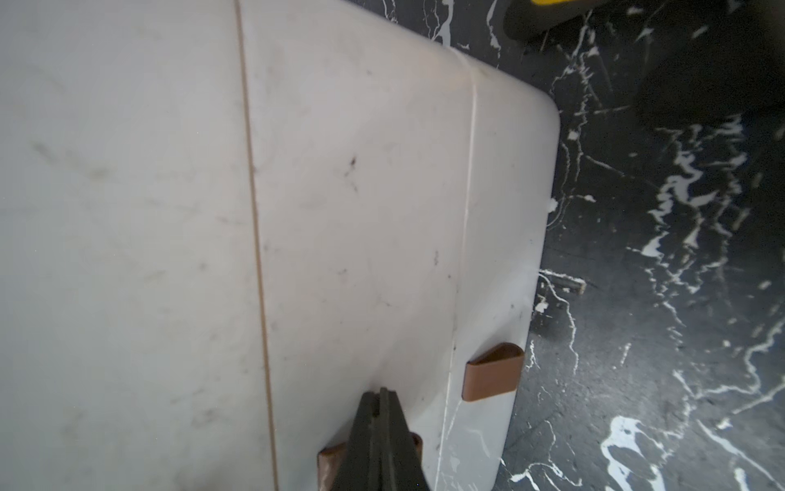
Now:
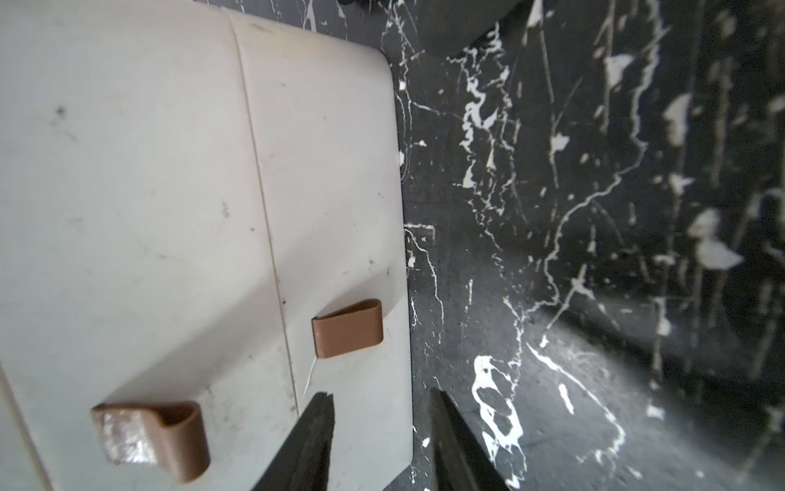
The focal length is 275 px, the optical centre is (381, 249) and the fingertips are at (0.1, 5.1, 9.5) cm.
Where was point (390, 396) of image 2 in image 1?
[493, 431]
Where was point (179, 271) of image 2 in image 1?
[395, 317]
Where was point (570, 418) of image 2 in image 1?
out of view
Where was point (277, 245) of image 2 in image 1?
[461, 292]
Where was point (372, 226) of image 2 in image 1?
[520, 271]
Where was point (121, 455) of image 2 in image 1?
out of view
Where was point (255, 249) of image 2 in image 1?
[447, 296]
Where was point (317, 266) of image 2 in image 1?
[479, 312]
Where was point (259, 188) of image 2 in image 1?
[461, 236]
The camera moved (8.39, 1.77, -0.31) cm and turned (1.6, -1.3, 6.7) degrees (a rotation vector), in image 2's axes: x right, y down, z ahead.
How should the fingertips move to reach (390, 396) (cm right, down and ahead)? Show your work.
Match in image 1: (493, 431)
Lens distortion: small
With the camera's turn undone = (493, 431) rotated by (-1.6, 1.3, -6.7) degrees = (524, 429)
Disparity in x = 524 - 390 = 134 px
Pixels from centre = 524 - 381 = 143 px
Depth = (focal length * move right - pixels from centre * move ahead) / disparity = (275 * 8.39 - 143 * (-0.31)) / 134 = (2307.25 - (-44.33)) / 134 = 2351.58 / 134 = 17.5 cm
Right of the camera ≈ 0.6 cm
Down from the camera ≈ 8.8 cm
From the fingertips = (right, down, depth) - fingertips = (0.6, 8.8, 17.5) - (0.1, 5.1, 9.5) = (0.5, 3.7, 8.0) cm
Would the fingertips close on that exact spot? no
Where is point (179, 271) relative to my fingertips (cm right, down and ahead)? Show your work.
Match in image 1: (395, 317)
Lens distortion: small
With the camera's turn undone = (395, 317) rotated by (-1.6, 1.3, -6.7) degrees = (410, 323)
Disparity in x = 410 - 179 = 231 px
Pixels from centre = 410 - 381 = 29 px
Depth = (focal length * move right - pixels from centre * move ahead) / disparity = (275 * 8.39 - 29 * (-0.31)) / 231 = (2307.25 - (-8.99)) / 231 = 2316.24 / 231 = 10.0 cm
Right of the camera = (x - centre x) * depth / focal length = (179 - 381) * 10.0 / 275 = -7.3 cm
Down from the camera = (y - centre y) * depth / focal length = (271 - 249) * 10.0 / 275 = 0.8 cm
From the fingertips = (right, down, depth) - fingertips = (-7.3, 0.8, 10.0) - (0.1, 5.1, 9.5) = (-7.4, -4.3, 0.5) cm
Would the fingertips close on that exact spot? no
